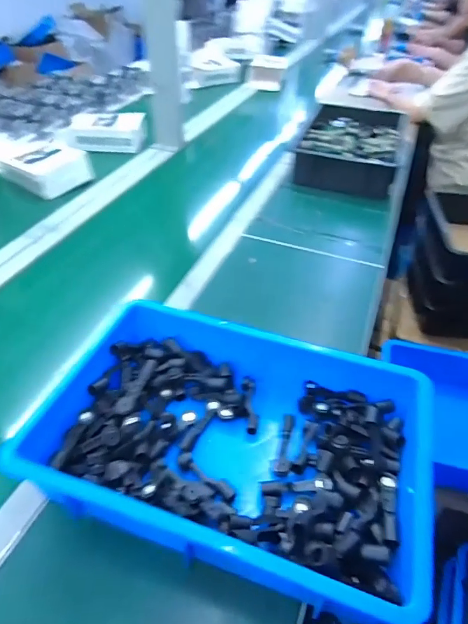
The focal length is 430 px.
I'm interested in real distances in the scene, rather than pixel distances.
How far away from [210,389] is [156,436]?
100mm

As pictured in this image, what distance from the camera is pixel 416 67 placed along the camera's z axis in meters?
1.713

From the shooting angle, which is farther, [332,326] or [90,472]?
[332,326]

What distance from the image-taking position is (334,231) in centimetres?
98.1

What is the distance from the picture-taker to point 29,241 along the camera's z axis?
0.889 meters

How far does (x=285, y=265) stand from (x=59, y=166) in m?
0.638

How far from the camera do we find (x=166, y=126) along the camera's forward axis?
4.058 ft

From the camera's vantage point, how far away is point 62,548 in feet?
1.500

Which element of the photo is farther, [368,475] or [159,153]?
[159,153]

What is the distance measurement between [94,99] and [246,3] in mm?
1029

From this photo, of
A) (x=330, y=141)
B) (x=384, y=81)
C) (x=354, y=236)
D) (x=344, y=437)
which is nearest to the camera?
(x=344, y=437)

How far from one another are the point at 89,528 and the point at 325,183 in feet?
3.277

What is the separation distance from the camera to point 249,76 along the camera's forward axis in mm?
1877

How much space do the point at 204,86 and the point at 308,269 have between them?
4.402 feet

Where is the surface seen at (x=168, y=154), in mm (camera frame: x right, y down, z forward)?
(-189, -456, 1232)

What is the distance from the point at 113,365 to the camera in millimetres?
564

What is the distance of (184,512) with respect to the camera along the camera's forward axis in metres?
0.457

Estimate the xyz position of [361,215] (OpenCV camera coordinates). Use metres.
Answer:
(0.309, -0.233, 1.032)

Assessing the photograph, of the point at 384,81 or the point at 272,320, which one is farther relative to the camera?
the point at 384,81

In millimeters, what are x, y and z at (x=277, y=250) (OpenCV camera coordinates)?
(89, -126, 877)

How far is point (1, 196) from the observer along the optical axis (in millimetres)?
1024

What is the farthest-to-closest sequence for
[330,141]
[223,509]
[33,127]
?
[33,127] → [330,141] → [223,509]

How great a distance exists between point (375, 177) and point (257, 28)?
148.8cm
